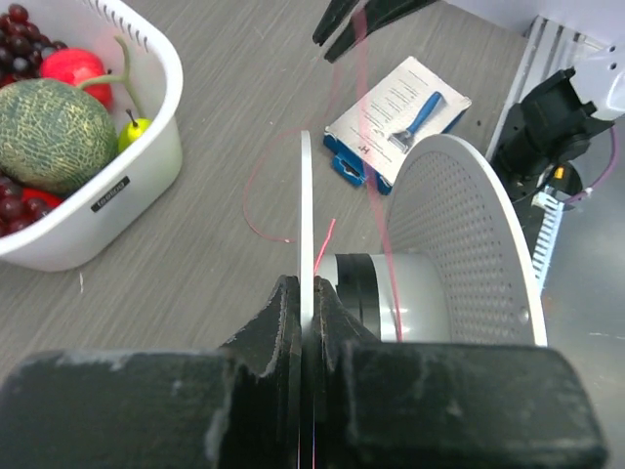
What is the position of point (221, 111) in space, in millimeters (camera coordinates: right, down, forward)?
(-128, -172, 529)

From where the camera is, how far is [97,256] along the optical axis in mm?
445

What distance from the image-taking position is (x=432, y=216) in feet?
0.61

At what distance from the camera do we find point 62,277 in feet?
1.42

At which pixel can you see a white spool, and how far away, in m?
(420, 293), 0.166 m

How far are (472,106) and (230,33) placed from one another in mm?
384

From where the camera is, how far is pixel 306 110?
545mm

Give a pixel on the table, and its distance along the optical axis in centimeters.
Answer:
[256, 210], 48.5 centimeters

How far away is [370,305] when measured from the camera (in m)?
0.16

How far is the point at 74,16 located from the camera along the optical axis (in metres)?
0.43

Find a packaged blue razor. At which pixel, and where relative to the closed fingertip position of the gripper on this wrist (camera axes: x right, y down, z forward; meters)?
[395,112], offset (0.115, -0.186, 0.369)

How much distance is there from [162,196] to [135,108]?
0.414 feet

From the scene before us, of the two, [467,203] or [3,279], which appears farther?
[3,279]

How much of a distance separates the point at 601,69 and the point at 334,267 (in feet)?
1.30

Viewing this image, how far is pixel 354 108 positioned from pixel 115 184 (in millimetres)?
310

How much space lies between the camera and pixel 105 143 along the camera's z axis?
409 mm

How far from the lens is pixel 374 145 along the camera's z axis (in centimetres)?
49.8

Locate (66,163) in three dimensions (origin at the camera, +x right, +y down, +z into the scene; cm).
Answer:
(-24.7, -7.3, 38.0)

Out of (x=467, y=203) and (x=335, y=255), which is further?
(x=335, y=255)

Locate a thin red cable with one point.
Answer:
(376, 195)
